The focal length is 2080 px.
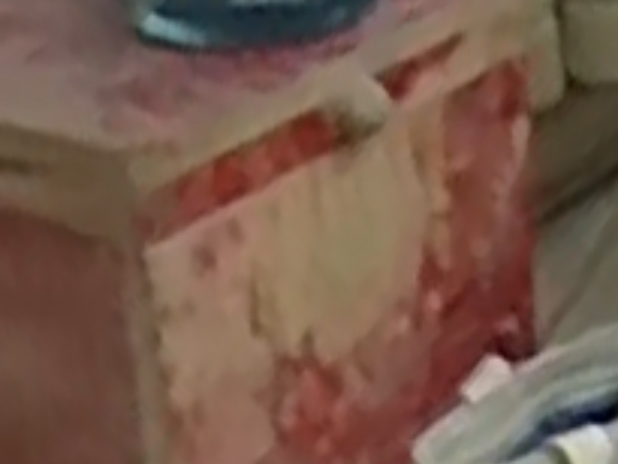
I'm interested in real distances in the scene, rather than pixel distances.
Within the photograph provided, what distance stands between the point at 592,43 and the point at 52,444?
214.3cm

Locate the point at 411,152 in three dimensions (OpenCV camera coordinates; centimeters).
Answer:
(4.3, -3.4, 88.5)

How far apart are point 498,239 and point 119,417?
0.712ft

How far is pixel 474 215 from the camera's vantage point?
0.925 metres

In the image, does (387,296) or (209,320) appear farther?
(387,296)

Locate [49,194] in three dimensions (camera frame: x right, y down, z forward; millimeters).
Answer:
(-97, -14, 798)

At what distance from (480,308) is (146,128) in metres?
0.249

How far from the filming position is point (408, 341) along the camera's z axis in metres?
0.916

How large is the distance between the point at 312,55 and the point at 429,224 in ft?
0.367

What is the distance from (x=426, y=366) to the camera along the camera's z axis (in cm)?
94.0

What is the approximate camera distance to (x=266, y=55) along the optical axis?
2.741 feet

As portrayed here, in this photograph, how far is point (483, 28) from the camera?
92.6 centimetres

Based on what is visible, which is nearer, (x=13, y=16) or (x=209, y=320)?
(x=209, y=320)

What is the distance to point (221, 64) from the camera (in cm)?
82.6

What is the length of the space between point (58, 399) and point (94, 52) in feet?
0.458

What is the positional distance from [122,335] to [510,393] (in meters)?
0.173

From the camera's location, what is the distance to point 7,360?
0.855 m

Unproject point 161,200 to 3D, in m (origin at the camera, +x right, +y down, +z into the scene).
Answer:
(-0.054, -0.011, 0.771)

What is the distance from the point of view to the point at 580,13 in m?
2.868

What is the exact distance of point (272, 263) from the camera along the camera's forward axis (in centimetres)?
82.4
